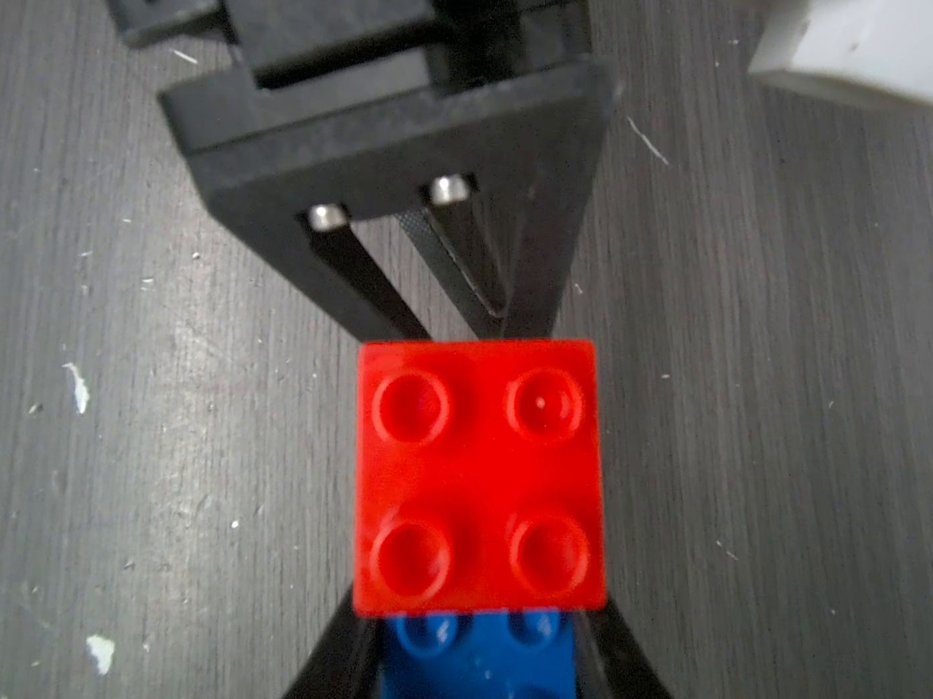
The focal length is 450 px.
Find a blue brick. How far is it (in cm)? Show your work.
Position in the image: (452, 656)
Opposite edges: (384, 656), (573, 656)
Span in the image = 573 - 384 = 189 px
Actual span: about 3.0 cm
Depth = focal length * actual span / span in the image = 450 * 3.0 / 189 = 7.1 cm
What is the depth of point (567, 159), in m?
0.07
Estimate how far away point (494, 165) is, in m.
0.07
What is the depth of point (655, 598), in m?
0.15
